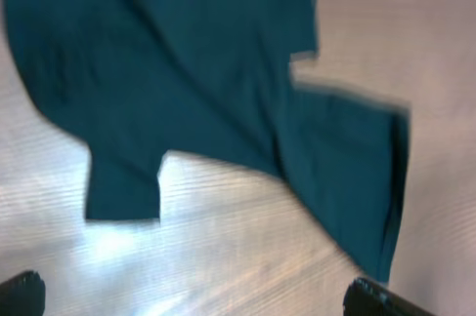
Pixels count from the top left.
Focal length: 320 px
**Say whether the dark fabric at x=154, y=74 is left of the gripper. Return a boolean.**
True

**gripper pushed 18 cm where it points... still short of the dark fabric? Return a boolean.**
True

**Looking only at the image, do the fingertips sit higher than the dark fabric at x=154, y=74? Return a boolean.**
False

